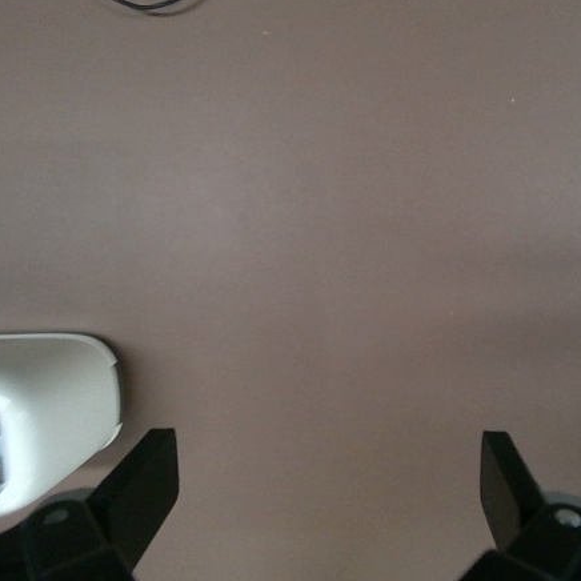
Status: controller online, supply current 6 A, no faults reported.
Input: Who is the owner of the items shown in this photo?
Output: The photo cannot tell.
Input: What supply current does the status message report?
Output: The reported supply current is 6 A.
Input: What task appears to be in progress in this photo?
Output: No specific task is evident, as the open gripper is holding nothing.
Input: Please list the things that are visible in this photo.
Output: Black gripper fingers, rounded white object, dark cable, brownish surface
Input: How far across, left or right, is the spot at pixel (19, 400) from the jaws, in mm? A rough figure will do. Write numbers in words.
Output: two hundred seventy-nine millimetres left
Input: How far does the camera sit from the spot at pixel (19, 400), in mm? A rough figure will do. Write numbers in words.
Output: four hundred thirty-two millimetres
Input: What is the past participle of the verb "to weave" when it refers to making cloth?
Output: The past participle of "to weave" in that sense is "woven".
